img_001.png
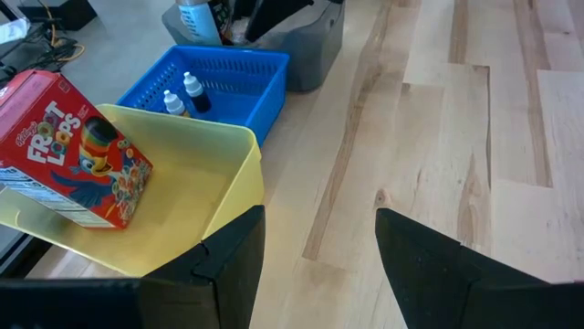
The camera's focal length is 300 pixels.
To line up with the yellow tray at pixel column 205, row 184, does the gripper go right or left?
left

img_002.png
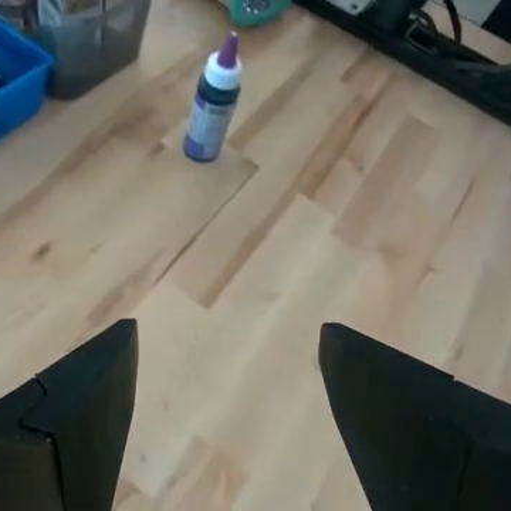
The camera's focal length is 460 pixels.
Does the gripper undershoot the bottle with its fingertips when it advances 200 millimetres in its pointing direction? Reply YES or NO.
YES

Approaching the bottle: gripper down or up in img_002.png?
up

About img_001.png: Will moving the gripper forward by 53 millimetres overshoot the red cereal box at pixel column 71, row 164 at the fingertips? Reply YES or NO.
NO

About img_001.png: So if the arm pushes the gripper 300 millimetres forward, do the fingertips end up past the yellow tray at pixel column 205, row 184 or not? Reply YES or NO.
YES

